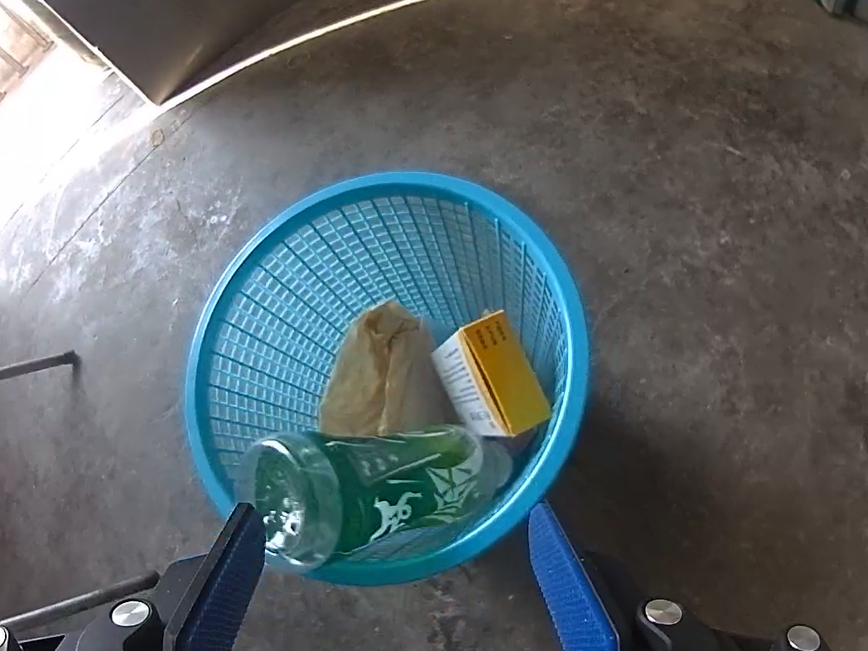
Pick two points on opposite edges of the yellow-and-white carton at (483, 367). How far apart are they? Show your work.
True size ≈ 6.9 cm
Opposite edges: (463, 326), (516, 436)
Size in pixels = sqrt((516 - 463)^2 + (436 - 326)^2) = 122 px
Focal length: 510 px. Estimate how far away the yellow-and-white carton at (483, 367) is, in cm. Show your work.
Distance = focal length * true size / size in pixels = 510 * 6.9 / 122 = 28.8 cm
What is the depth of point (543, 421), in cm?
31.8
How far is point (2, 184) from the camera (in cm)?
100.8
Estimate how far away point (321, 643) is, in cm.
46.0
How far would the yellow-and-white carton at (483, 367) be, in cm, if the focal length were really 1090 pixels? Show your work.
Distance = focal length * true size / size in pixels = 1090 * 6.9 / 122 = 61.6 cm
